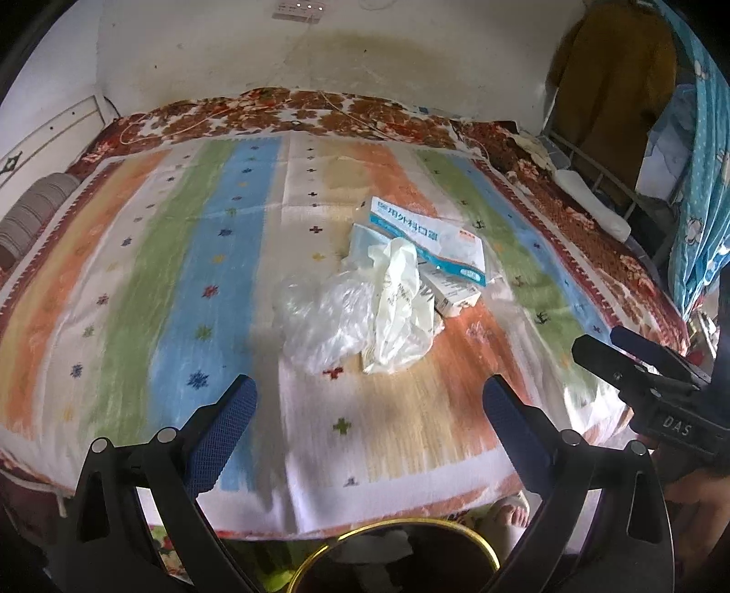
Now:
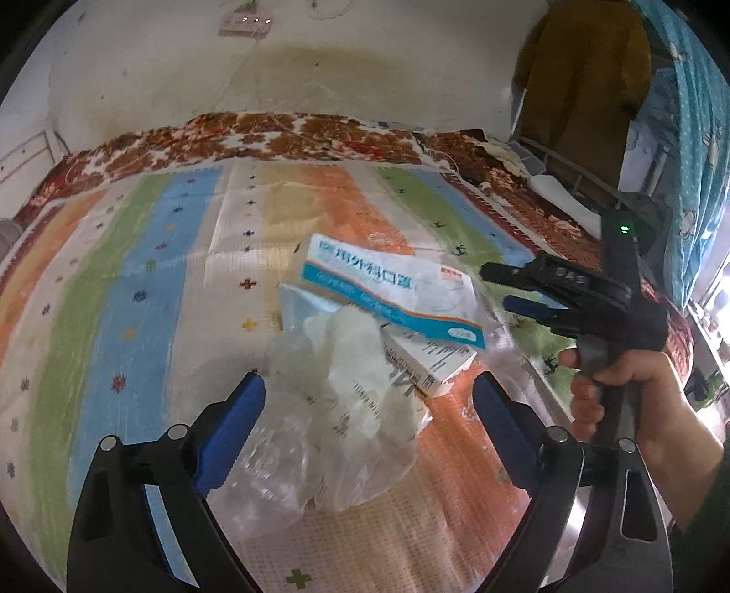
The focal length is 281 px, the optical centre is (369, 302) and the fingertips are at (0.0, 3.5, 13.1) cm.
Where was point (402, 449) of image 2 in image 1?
[423, 336]
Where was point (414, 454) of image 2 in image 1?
[431, 343]
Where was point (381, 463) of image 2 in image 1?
[409, 340]
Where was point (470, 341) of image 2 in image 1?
[475, 280]
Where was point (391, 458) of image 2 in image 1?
[416, 340]
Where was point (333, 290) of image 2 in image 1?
[388, 231]
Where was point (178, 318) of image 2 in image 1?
[260, 249]
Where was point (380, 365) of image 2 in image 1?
[415, 276]
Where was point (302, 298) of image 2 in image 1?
[368, 233]
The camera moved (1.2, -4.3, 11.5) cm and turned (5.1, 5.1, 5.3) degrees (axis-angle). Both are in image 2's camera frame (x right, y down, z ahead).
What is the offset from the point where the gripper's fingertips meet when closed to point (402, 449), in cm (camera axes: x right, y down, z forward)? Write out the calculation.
In image 1: (423, 336)
Lens distortion: too large to triangulate
Depth by eye ≈ 17.0 cm
Right of the camera ≈ 2.2 cm
Down from the camera ≈ 10.0 cm
Offset = (right, down, depth) − fingertips = (2.2, 10.0, 17.0) − (0.0, 3.5, 13.1) = (2.2, 6.5, 3.9) cm
Between the fingers? no
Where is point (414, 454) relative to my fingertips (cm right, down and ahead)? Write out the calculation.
In image 1: (431, 343)
Lens distortion: too large to triangulate
Depth by eye ≈ 17.4 cm
Right of the camera ≈ 3.2 cm
Down from the camera ≈ 10.6 cm
Offset = (right, down, depth) − fingertips = (3.2, 10.6, 17.4) − (0.0, 3.5, 13.1) = (3.2, 7.1, 4.3) cm
Between the fingers? no
